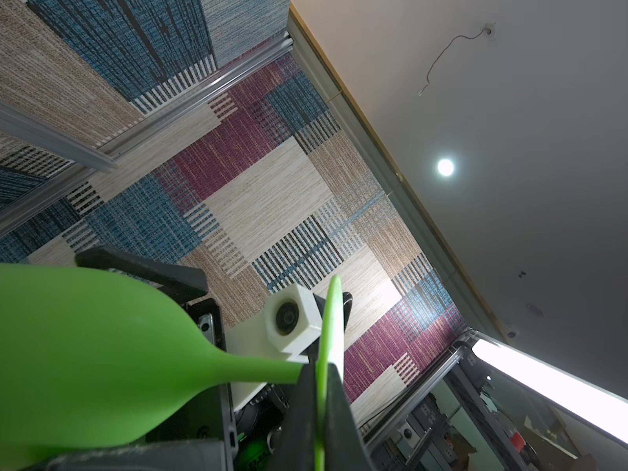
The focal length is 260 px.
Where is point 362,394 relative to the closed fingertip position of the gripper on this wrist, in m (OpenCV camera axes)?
(0.144, 0.399, 0.706)

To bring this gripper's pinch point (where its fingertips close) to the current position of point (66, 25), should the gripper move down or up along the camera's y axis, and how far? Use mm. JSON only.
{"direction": "up", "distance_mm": 332}

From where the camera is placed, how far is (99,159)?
594mm

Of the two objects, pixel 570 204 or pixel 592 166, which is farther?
pixel 570 204

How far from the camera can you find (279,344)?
0.173m

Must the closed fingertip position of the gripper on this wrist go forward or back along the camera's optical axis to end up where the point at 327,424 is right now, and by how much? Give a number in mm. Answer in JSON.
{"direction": "back", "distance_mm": 25}

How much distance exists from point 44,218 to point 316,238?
26.51 inches

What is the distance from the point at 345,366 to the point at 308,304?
699 millimetres

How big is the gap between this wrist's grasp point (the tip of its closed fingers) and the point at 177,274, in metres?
0.134

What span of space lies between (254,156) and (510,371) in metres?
0.858

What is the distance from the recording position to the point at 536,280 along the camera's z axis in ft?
6.709

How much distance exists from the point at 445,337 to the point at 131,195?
100.1 centimetres

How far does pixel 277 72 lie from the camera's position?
75.3cm

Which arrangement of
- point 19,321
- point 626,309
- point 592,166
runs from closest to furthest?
point 19,321 → point 592,166 → point 626,309

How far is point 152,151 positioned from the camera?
69.7 centimetres

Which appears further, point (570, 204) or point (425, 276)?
point (570, 204)

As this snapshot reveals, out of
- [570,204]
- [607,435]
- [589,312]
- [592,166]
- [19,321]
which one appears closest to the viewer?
[19,321]

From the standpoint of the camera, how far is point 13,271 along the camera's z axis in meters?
0.099

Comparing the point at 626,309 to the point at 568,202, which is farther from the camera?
the point at 626,309

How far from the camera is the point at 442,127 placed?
1919 millimetres

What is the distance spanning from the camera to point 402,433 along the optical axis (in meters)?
0.793

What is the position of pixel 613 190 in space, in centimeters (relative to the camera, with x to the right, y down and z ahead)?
(148.7, -21.1, 126.2)

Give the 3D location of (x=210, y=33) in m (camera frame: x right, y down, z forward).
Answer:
(-0.220, -0.403, 0.556)

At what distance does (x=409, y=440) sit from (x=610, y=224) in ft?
5.136

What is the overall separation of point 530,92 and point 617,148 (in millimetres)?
445

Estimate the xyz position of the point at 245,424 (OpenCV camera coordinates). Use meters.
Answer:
(-0.065, 0.167, 0.257)

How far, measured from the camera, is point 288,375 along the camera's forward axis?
110mm
